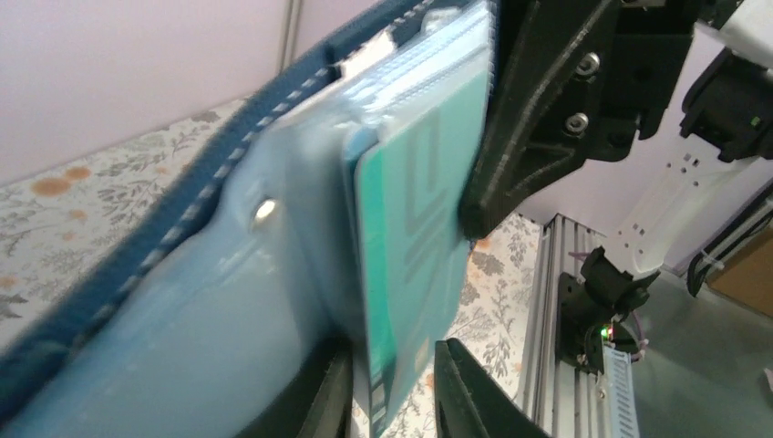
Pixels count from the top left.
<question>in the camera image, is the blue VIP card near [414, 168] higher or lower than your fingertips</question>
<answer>higher</answer>
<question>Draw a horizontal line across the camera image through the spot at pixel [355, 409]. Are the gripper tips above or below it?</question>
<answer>above</answer>
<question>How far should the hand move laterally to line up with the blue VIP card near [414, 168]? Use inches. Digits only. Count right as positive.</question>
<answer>0.1</answer>
